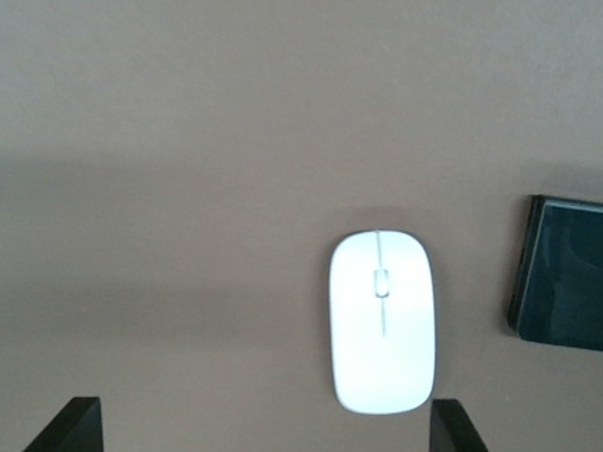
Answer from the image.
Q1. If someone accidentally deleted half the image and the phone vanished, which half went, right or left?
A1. Right.

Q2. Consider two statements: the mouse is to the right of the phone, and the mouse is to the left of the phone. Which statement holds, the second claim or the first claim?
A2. The second claim.

